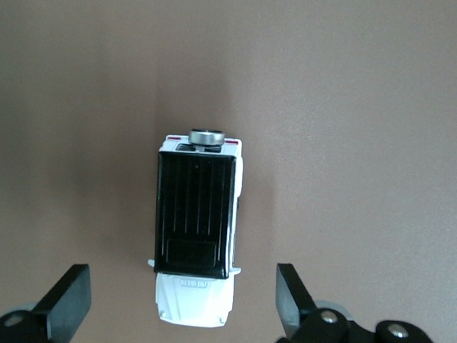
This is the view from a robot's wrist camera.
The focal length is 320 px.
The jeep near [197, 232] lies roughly 0.02 metres from the fingertips.
